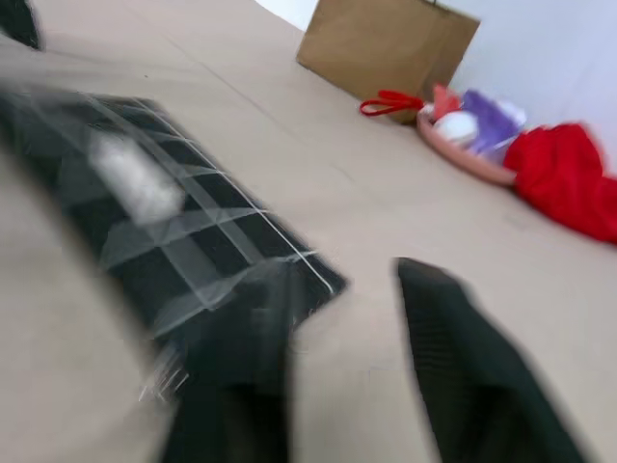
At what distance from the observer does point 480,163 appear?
0.486m

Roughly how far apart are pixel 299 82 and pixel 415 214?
29.8cm

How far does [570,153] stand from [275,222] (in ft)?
1.413

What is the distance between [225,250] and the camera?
19.1cm

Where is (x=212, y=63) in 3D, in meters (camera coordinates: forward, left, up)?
(0.480, 0.113, 0.209)

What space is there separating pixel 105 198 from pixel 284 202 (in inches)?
4.78

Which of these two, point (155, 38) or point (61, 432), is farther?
point (155, 38)

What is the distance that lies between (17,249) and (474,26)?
2.002 ft

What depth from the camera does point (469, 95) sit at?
0.595 metres

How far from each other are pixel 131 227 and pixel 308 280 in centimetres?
9.6

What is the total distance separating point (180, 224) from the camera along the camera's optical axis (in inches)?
7.84

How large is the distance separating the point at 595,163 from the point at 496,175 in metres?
0.127

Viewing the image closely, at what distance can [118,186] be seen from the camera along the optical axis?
0.206 m

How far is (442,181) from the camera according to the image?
42.7cm

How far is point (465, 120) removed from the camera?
20.73 inches

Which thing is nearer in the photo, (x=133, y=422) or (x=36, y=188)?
(x=133, y=422)

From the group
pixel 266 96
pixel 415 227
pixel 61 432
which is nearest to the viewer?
pixel 61 432

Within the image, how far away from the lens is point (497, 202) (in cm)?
43.9

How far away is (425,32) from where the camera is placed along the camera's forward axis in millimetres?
503

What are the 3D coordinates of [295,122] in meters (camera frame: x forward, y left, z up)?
(0.419, 0.008, 0.116)

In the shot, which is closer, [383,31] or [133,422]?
[133,422]

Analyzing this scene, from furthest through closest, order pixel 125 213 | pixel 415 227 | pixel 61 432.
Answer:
pixel 415 227
pixel 125 213
pixel 61 432

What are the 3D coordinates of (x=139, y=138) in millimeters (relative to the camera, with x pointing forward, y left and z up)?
(248, 106, 59)
